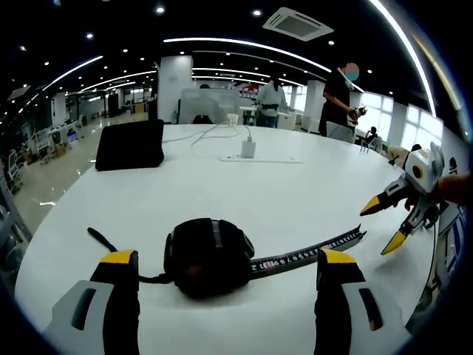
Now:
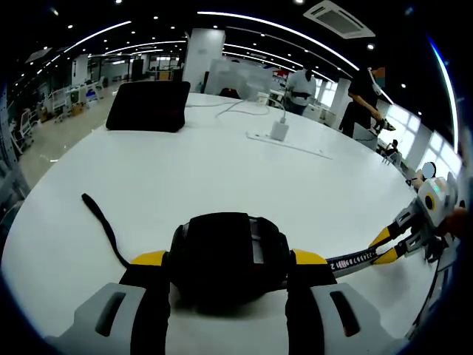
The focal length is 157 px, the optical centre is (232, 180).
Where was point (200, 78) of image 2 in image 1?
[174, 106]
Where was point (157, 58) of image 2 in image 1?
[131, 91]
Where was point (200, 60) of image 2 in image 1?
[172, 88]
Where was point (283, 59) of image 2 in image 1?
[251, 74]
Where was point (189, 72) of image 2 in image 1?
[163, 101]
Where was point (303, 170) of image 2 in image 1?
[273, 180]
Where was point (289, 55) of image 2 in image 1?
[256, 68]
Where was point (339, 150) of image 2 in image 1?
[312, 152]
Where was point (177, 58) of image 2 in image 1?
[150, 89]
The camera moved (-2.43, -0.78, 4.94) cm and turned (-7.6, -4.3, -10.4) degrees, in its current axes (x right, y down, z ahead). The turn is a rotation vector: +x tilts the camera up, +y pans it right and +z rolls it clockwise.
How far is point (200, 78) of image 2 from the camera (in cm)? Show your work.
Same point in image 1: (174, 106)
Lens distortion: too large to triangulate
Depth by eye ≈ 401.6 cm
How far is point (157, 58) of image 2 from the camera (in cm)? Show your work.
Same point in image 1: (131, 91)
Lens distortion: too large to triangulate
Depth by eye ≈ 369.7 cm
